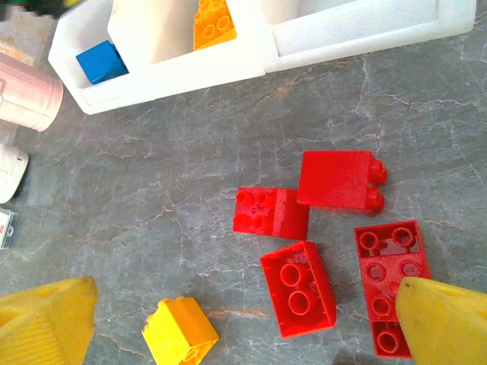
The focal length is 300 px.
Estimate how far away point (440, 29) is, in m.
0.15
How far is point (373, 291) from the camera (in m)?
0.15
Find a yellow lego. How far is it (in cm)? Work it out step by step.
Position in the image: (179, 331)
Opposite edges: (151, 351), (205, 315)
Apparent span = √((205 − 151)² + (351 − 315)²) = 65 px
True span ≈ 4.4 cm
Depth = focal length × true span ÷ apparent span = 300 × 4.4 ÷ 65 = 20.3 cm
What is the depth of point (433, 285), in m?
0.08
